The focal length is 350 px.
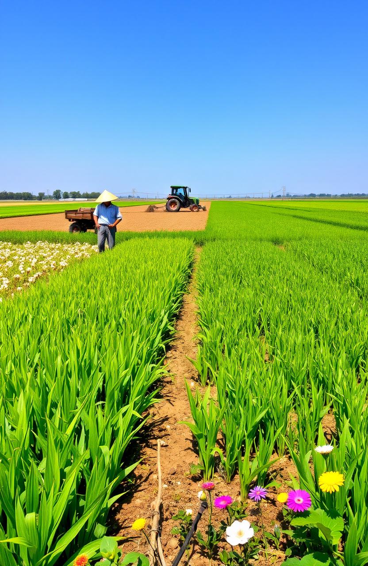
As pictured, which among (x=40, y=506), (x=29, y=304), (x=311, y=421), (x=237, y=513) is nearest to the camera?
(x=40, y=506)

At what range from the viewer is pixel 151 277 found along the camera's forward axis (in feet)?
17.1

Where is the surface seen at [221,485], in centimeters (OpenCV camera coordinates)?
(20, 109, 188)

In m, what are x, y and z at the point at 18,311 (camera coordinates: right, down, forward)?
(-1.59, 0.27, 3.37)

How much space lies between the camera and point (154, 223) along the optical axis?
22.8 meters

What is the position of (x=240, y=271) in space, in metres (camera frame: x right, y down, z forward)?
(1.02, -0.20, 6.30)

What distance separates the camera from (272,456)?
215cm

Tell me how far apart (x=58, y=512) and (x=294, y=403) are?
1.87m

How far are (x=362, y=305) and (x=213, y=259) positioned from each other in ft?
11.8

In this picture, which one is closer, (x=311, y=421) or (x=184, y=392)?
(x=311, y=421)

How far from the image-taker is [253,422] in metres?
1.89

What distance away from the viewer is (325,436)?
2248 mm

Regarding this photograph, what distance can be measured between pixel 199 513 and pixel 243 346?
1831mm

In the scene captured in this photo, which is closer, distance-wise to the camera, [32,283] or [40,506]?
[40,506]

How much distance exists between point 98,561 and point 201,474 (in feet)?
2.34

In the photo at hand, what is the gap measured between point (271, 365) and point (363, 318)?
147 cm

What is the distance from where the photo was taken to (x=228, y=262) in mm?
7031

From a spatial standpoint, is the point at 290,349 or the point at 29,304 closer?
the point at 290,349

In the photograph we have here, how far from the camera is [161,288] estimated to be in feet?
14.8

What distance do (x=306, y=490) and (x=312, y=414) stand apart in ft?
2.85

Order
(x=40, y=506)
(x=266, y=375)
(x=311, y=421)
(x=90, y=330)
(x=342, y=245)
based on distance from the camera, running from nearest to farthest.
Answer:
(x=40, y=506), (x=311, y=421), (x=266, y=375), (x=90, y=330), (x=342, y=245)

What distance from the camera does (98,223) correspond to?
805 cm

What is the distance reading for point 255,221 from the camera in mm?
19219
